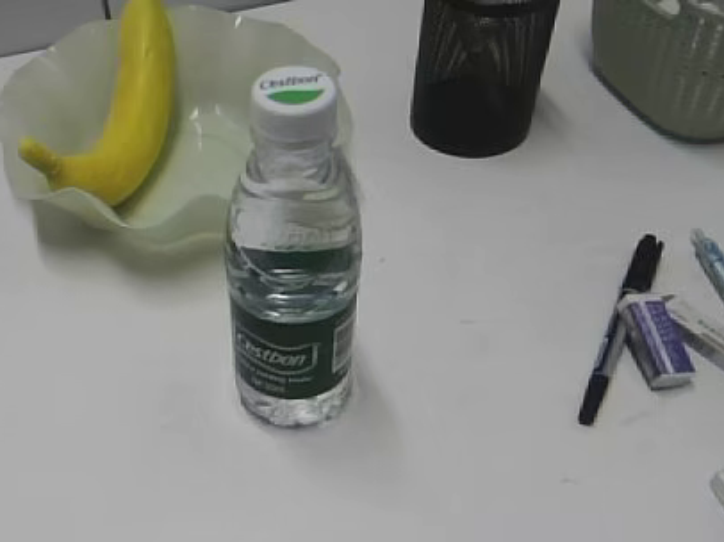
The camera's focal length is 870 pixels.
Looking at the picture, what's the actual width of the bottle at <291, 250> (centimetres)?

5.6 centimetres

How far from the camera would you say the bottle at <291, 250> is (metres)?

0.346 metres

